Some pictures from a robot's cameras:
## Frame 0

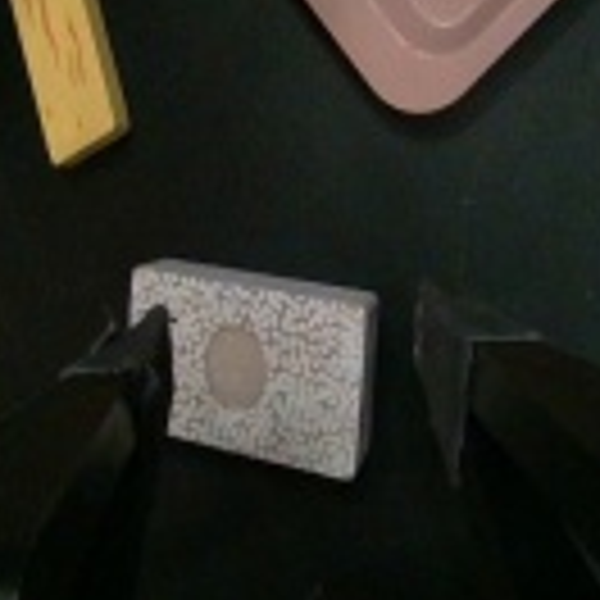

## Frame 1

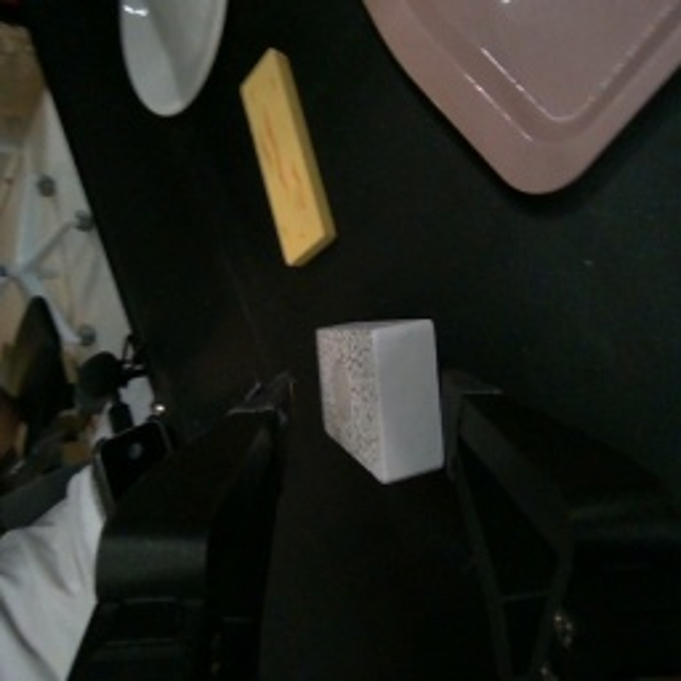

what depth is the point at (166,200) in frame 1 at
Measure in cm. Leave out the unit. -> 27.2
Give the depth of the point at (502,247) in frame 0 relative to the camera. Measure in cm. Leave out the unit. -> 19.3
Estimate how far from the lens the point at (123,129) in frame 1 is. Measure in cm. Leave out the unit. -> 29.7
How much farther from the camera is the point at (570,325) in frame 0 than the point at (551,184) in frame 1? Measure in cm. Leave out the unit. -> 5.2
